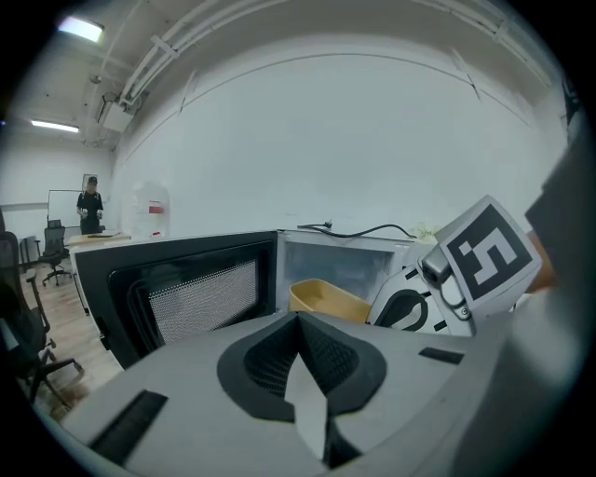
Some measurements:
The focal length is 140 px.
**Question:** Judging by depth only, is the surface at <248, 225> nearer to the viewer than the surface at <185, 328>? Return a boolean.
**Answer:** False

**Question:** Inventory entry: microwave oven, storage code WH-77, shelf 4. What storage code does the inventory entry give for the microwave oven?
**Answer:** WH-77

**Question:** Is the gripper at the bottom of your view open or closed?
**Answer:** It looks closed.

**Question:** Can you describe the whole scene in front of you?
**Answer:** You are facing a microwave with its door swung open, and a yellow container is at its opening. Another gripper with a black-and-white square marker is on the right. Behind is a white wall, and on the left a person stands in a room with black office chairs.

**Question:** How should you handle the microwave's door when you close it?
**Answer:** Push it gently until it latches.

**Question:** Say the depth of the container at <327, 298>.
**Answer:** Approximately 28.3 cm

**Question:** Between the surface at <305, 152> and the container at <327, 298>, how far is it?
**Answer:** Approximately 66.5 cm

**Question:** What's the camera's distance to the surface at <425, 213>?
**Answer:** Approximately 51.6 cm

